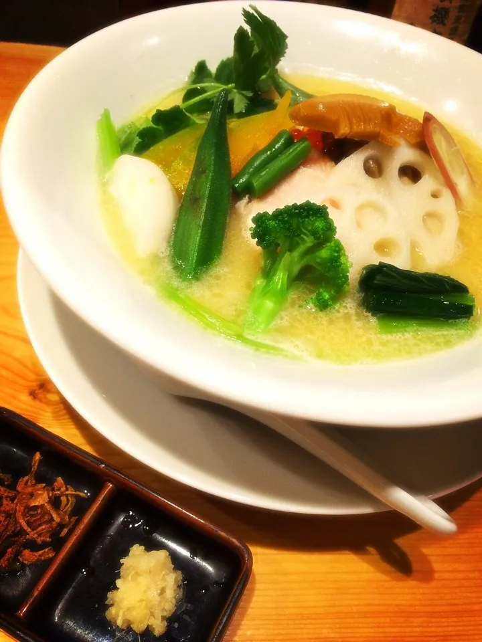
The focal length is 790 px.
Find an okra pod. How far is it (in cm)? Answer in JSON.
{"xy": [205, 200], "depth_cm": 32.4}
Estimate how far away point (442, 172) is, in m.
0.344
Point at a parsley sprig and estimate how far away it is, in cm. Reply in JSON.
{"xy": [227, 77], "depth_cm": 38.8}
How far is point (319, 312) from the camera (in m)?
0.310
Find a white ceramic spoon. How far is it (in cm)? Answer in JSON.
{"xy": [351, 467], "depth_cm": 27.0}
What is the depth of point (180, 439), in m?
0.297
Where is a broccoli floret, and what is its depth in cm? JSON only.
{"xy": [296, 261], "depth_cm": 30.4}
